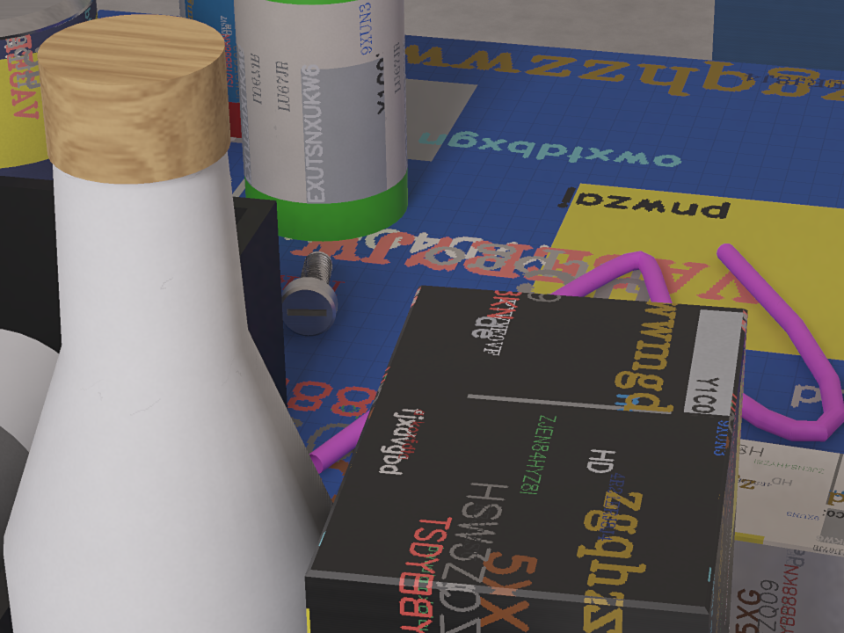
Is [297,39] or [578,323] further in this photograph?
[297,39]

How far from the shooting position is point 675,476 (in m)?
0.384

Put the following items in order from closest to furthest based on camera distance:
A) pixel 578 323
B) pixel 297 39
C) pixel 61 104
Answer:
pixel 61 104 < pixel 578 323 < pixel 297 39

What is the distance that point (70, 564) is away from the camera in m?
0.391

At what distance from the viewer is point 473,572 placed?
361 millimetres

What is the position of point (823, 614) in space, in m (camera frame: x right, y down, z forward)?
(0.103, 0.076, 0.591)

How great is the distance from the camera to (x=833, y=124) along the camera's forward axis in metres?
0.900

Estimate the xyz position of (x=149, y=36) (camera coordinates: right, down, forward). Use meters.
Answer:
(-0.044, -0.046, 0.375)

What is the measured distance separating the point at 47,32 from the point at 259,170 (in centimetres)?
12.0

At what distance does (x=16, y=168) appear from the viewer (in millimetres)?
732

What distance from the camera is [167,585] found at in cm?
38.8

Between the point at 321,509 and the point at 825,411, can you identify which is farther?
the point at 825,411

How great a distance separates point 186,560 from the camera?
0.387 meters

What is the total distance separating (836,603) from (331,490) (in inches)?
6.35

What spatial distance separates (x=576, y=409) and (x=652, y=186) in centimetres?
45.9

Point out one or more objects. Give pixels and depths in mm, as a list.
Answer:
- bolt (310, 298): 751 mm

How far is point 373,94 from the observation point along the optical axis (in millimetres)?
799
